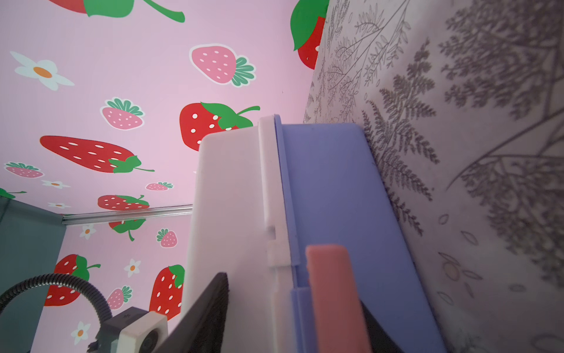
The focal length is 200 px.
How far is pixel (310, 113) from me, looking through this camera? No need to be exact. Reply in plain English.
Close to 0.32 meters.
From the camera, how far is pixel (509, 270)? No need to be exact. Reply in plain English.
Its depth is about 0.07 meters.
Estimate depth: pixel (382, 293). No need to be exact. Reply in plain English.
Roughly 0.09 meters from the viewpoint.
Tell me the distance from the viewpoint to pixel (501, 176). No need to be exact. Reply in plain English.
Around 0.07 meters.
